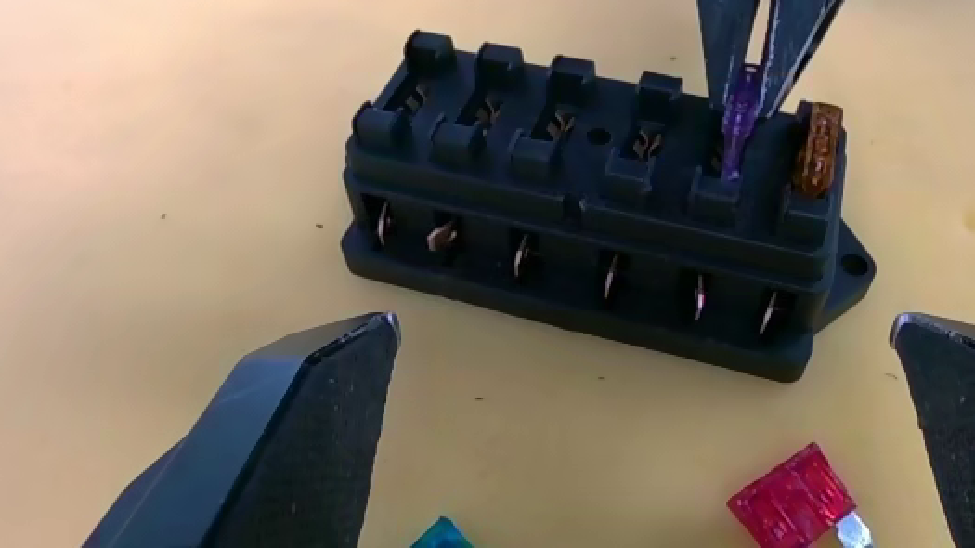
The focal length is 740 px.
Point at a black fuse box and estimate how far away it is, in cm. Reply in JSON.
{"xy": [558, 195], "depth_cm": 13.5}
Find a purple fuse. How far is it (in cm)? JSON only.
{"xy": [738, 121], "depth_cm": 12.8}
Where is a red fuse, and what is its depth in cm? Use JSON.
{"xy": [801, 498], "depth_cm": 12.4}
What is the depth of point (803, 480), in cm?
12.5
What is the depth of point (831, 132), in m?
0.13
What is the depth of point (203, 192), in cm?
17.5
